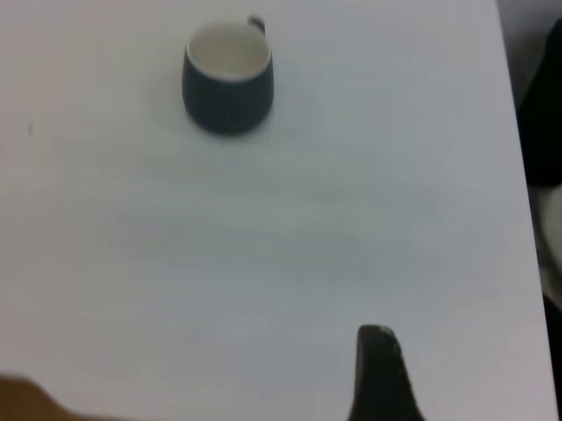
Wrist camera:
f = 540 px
In this picture, how far from the camera is the spot at pixel column 541, row 305?
=> Approximately 50.1 cm.
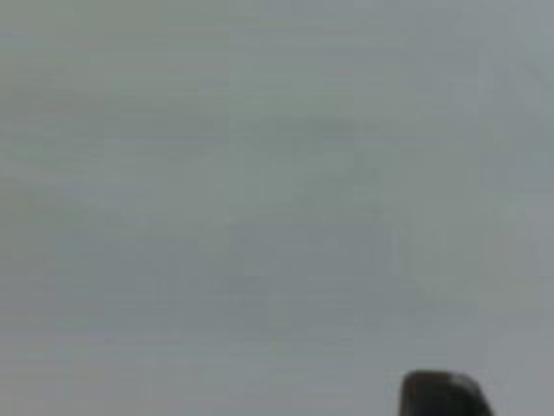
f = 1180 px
In this picture, how far from the camera is the spot at pixel column 527, row 308?
=> Approximately 51.1 cm.
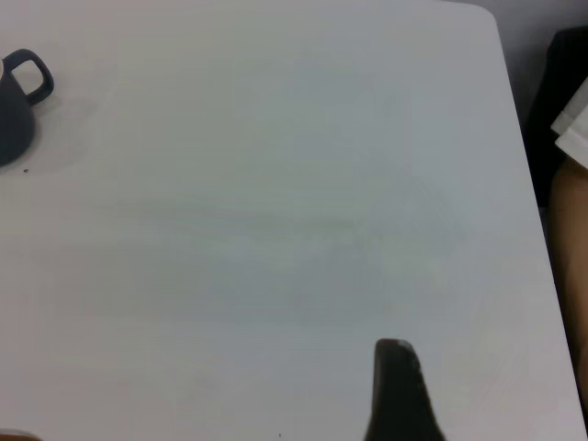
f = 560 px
In this picture, how far from the camera is the spot at pixel column 328, row 298?
=> Approximately 50.0 cm.
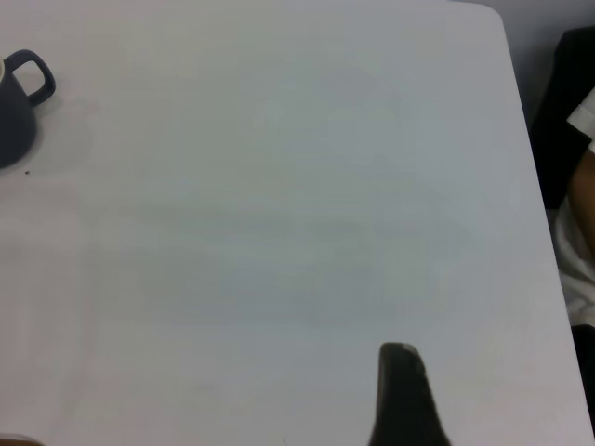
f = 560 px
In this picture, how far from the camera is the spot at pixel column 403, row 204?
=> Approximately 55.8 cm.
